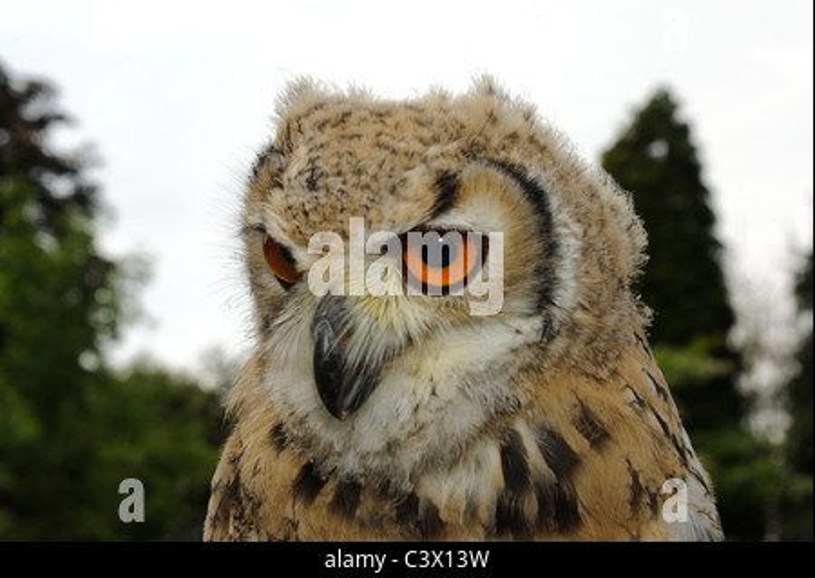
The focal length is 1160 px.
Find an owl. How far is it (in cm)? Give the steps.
Position in the image: (444, 336)
Opposite edges: (278, 104), (596, 539)
Apparent size = √((596 - 278)² + (539 - 104)²) = 539 px
Physical size ≈ 17.0 cm
Depth = focal length · physical size / apparent size = 1160 · 17.0 / 539 = 36.6 cm
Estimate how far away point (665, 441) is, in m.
0.381
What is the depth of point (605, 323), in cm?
37.7
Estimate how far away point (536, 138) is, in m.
0.388
